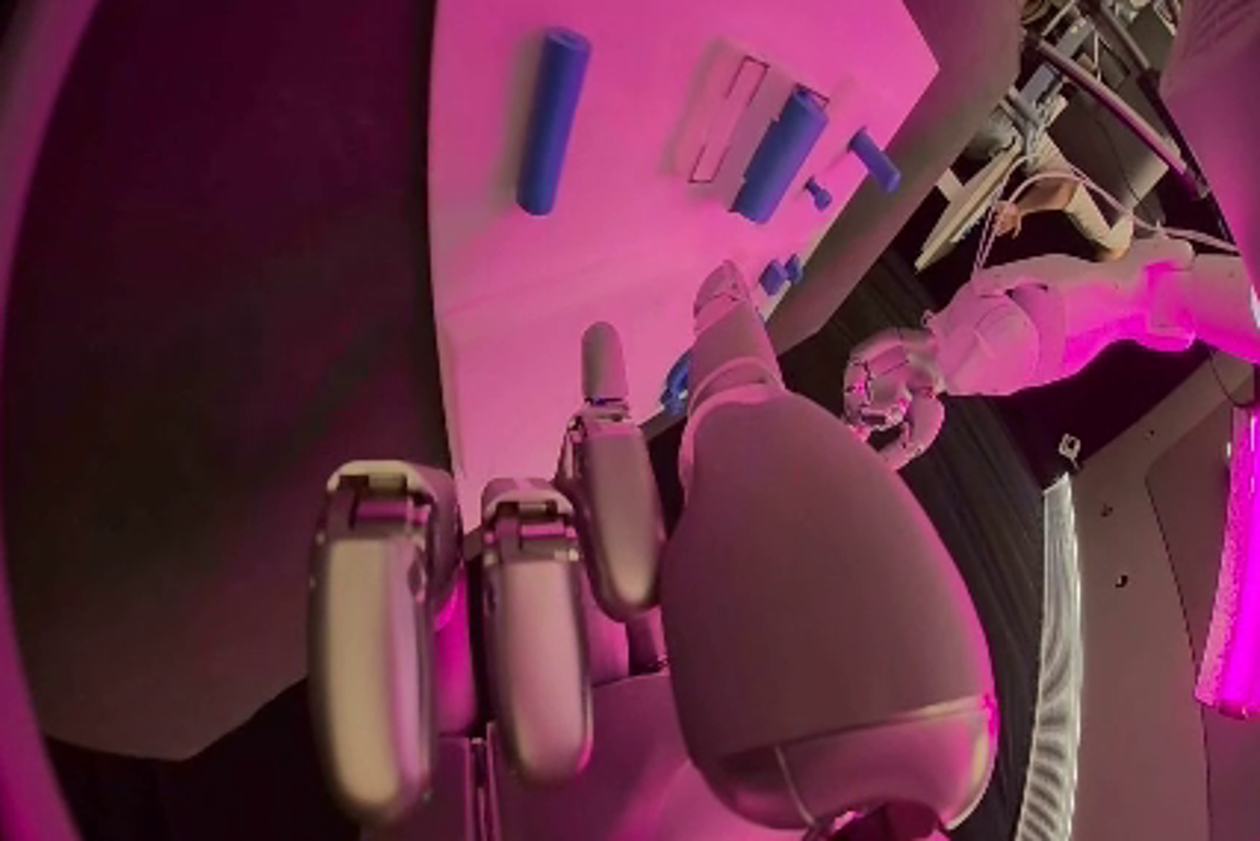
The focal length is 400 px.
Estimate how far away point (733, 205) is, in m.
0.20
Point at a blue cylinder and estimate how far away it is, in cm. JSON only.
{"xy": [565, 54], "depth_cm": 8.8}
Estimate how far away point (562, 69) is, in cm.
9.1
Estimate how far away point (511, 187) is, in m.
0.13
